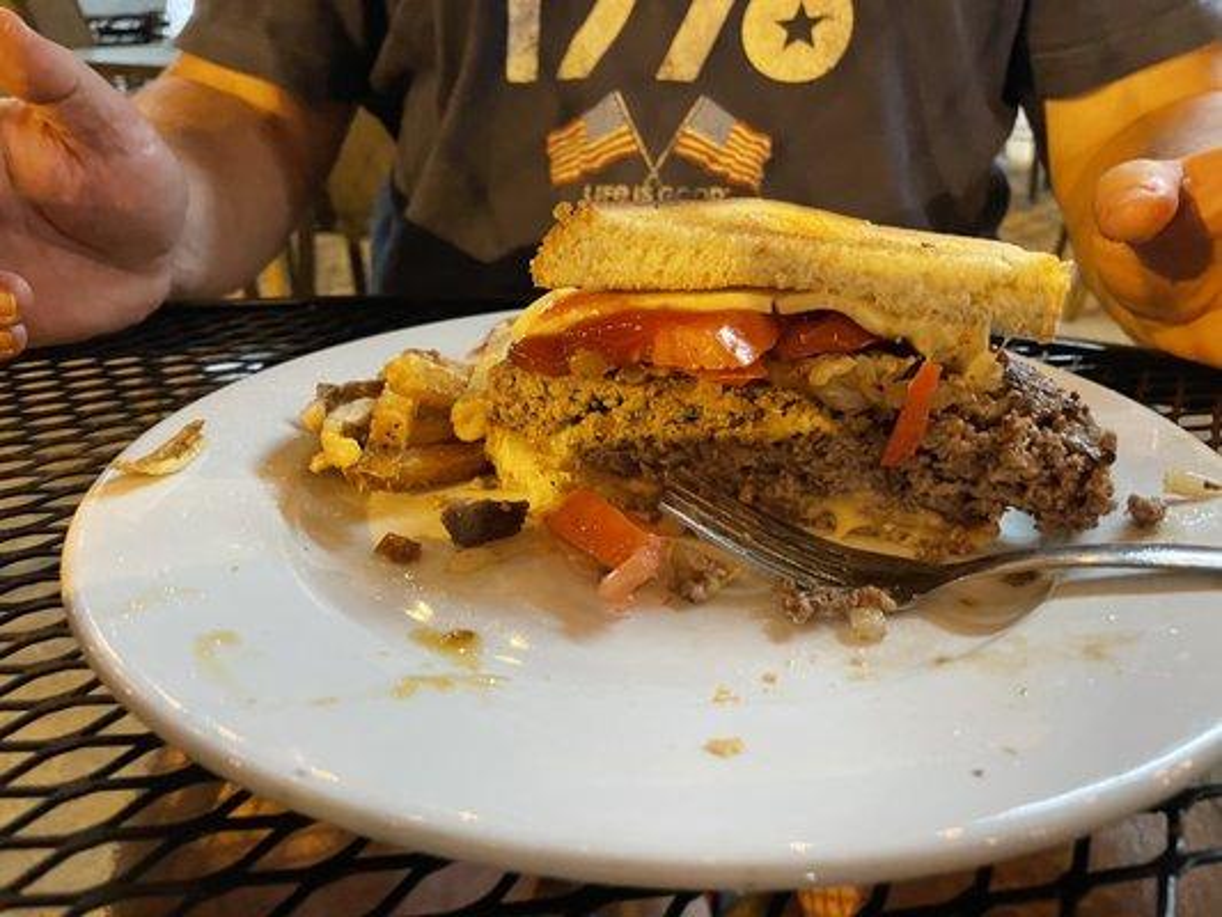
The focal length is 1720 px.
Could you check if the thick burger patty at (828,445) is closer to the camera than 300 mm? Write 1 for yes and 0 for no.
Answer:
0
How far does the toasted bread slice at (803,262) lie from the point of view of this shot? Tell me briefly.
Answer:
Depth: 349 mm.
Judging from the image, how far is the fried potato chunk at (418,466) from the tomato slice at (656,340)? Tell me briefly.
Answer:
Somewhere around 58 mm.
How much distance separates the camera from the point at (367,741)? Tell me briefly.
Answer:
Approximately 262 mm.
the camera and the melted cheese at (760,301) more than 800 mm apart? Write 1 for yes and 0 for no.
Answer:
0
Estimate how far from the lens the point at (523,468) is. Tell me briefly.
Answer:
The camera is 372 mm from the point at (523,468).
